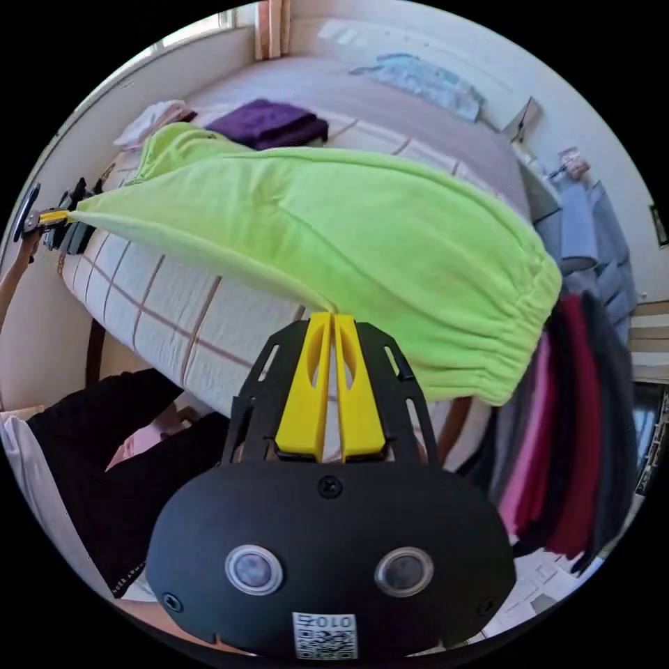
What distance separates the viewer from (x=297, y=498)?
0.139ft

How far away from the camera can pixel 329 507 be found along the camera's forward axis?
0.134ft

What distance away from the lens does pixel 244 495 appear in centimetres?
4.1

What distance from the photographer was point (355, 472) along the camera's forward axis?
4.8 cm

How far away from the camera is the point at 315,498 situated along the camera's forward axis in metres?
0.043

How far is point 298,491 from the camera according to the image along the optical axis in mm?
44

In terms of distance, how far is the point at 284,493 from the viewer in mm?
43
